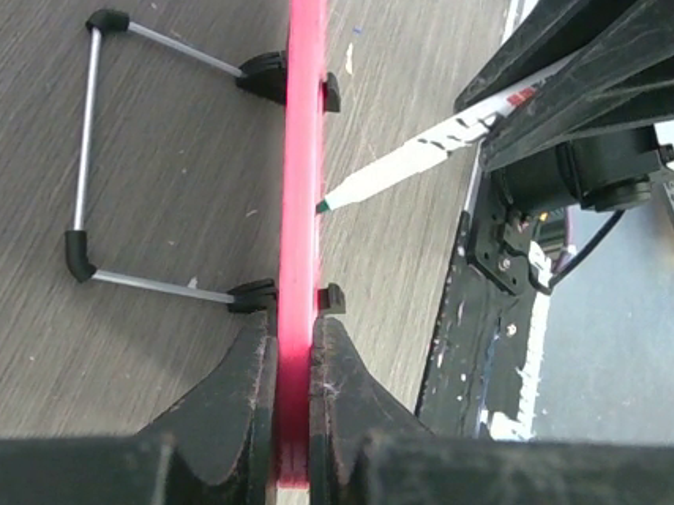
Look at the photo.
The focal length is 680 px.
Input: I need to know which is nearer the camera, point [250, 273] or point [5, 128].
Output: point [5, 128]
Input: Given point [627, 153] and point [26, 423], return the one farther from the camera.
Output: point [627, 153]
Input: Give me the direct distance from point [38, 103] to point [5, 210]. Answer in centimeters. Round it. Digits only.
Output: 6
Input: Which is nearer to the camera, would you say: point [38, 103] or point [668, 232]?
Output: point [38, 103]
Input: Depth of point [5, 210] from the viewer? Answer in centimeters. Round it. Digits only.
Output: 32
